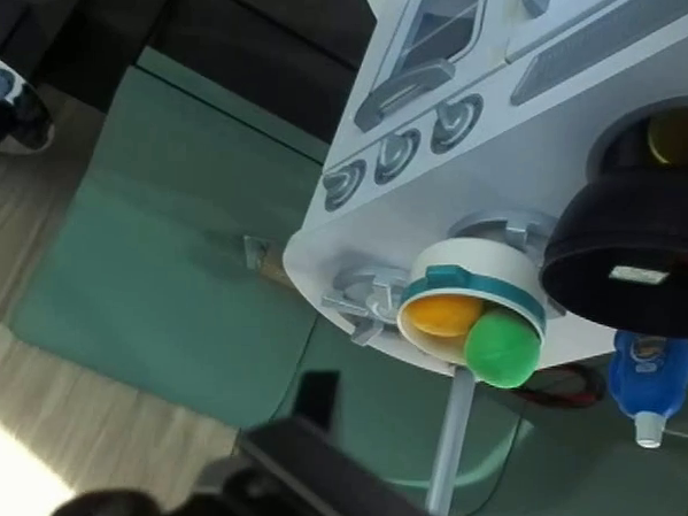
From the viewpoint of this photo, the spot at pixel (149, 478) is 2.21 metres away.
Looking at the spot at pixel (632, 140) and the blue bottle at (650, 374), the camera sits closer to the spot at pixel (632, 140).
In the comparison between the spot at pixel (582, 324) and the spot at pixel (26, 235), the closer to the camera is the spot at pixel (582, 324).
In this image, the depth of the spot at pixel (551, 77) is roughly 0.63 metres.
The distance from the camera to the spot at pixel (217, 156) is 2.43 metres.
A straight line from the blue bottle at (650, 374) to the spot at pixel (149, 478) would be 1.75 metres long.
